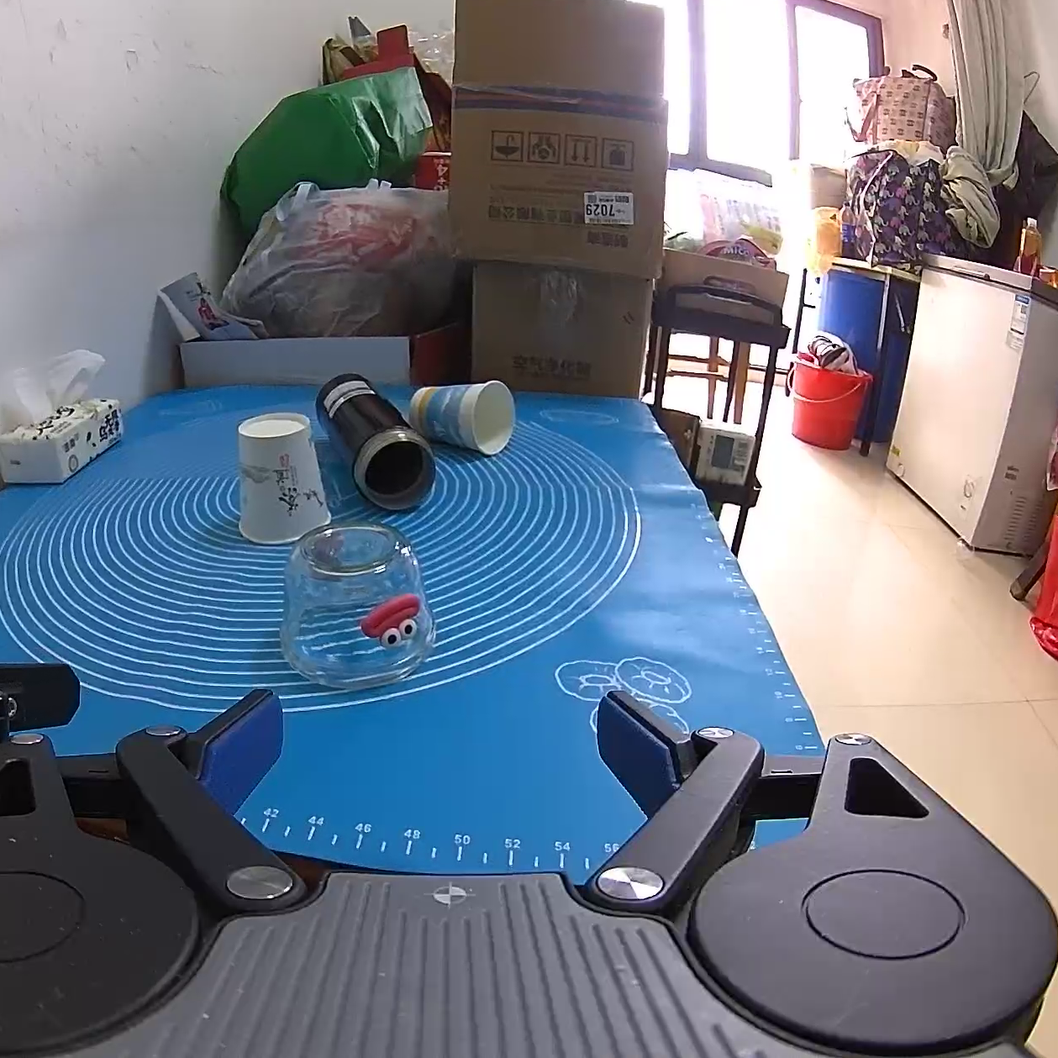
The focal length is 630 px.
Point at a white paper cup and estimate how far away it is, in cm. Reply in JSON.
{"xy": [281, 498], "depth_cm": 42.1}
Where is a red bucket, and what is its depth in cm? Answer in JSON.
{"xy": [828, 399], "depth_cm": 198.9}
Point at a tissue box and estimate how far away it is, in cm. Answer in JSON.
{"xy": [43, 453], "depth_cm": 52.1}
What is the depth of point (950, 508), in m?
1.498
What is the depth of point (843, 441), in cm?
206.6
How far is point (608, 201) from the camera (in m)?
0.633
